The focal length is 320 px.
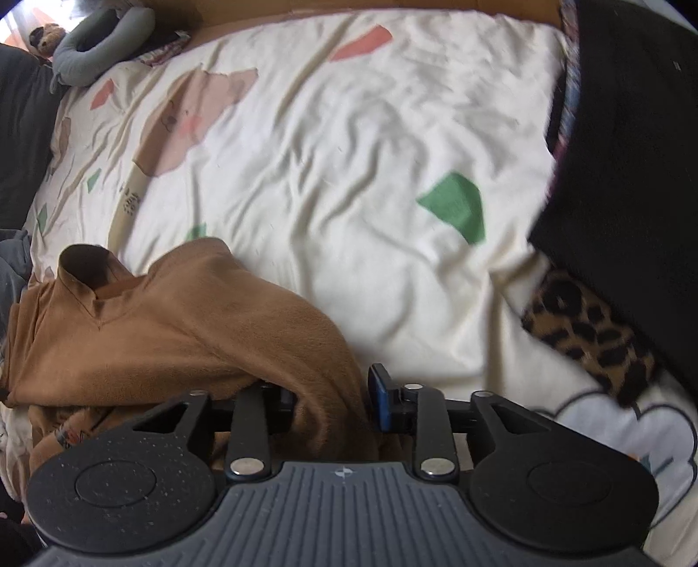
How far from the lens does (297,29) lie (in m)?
0.335

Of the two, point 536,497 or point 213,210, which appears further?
point 213,210

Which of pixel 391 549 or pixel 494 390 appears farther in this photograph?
pixel 494 390

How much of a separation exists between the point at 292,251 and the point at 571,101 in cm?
19.5

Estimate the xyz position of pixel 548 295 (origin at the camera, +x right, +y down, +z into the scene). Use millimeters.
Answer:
(112, 1, 158)

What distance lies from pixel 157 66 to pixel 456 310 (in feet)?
2.333

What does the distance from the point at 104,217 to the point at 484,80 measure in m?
0.461

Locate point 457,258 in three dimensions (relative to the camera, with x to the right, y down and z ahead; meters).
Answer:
(0.065, -0.021, 0.186)

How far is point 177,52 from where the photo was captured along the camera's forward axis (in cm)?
49.7

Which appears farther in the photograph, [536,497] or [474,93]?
[474,93]

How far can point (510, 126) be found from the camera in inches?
7.87

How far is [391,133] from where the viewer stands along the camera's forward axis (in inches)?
9.13

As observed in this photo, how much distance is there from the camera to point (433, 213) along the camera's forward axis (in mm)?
203

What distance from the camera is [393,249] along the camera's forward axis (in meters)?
0.202

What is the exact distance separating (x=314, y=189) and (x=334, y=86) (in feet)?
0.414

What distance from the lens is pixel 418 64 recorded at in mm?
247

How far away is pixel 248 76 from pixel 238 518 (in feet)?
1.398

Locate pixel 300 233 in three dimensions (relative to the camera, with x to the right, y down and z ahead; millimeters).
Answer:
(-34, -44, 228)

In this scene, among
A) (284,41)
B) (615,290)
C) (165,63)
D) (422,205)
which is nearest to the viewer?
(615,290)

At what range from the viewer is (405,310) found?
187 mm

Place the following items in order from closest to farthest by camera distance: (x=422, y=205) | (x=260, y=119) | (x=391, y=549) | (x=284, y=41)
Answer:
(x=391, y=549)
(x=422, y=205)
(x=260, y=119)
(x=284, y=41)

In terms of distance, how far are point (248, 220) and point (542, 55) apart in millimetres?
312

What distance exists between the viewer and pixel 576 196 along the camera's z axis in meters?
0.120
